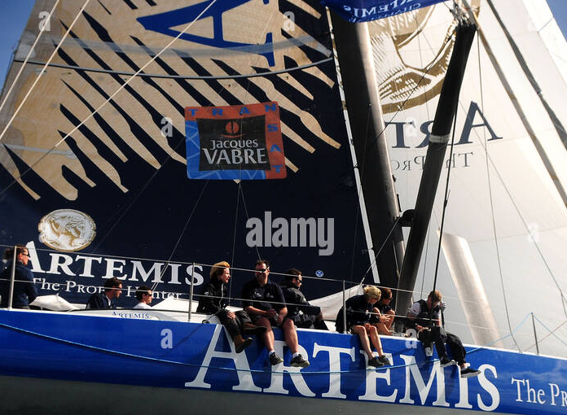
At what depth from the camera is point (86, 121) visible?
1010cm

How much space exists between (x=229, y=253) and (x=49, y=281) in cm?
240

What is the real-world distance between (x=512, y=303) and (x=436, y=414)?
3471 millimetres

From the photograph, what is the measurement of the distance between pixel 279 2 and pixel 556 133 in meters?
4.37

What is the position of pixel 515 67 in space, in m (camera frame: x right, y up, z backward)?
(3.46, 2.07, -10.86)

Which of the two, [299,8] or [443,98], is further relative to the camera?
[299,8]

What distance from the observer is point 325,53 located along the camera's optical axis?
34.2 ft

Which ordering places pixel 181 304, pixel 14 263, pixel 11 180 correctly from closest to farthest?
pixel 14 263 < pixel 181 304 < pixel 11 180

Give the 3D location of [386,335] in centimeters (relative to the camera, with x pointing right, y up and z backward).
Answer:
(105, -131, -719)

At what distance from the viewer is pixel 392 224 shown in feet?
29.9

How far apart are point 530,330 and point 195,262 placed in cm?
471

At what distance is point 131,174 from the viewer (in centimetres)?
998

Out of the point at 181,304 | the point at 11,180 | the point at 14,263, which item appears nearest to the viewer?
the point at 14,263

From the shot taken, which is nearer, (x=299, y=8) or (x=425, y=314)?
(x=425, y=314)

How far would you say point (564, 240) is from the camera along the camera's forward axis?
9.79 metres

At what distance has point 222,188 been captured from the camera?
995 cm

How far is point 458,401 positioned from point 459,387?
0.46ft

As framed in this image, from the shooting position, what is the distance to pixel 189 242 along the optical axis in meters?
9.88

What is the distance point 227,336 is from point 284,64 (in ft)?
17.0

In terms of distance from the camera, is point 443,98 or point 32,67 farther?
point 32,67

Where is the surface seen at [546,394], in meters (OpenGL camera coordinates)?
(2.90, -2.06, -7.70)

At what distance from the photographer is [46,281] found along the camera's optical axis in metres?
9.24

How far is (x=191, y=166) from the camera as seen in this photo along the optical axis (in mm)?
10011
